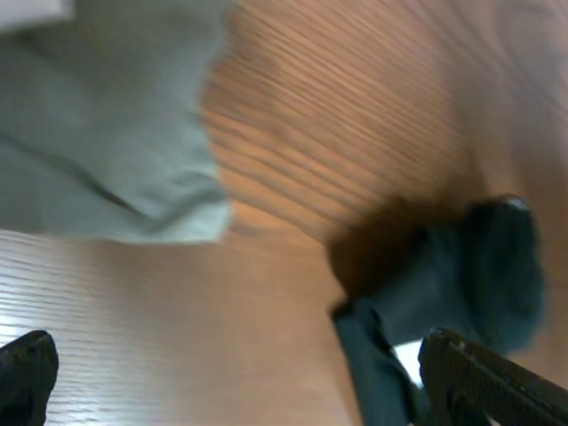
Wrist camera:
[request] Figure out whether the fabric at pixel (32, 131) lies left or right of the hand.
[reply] left
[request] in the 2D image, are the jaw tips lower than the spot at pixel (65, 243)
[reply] yes
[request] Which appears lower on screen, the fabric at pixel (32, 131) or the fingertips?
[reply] the fingertips
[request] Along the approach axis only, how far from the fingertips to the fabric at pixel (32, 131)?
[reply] 5.1 centimeters
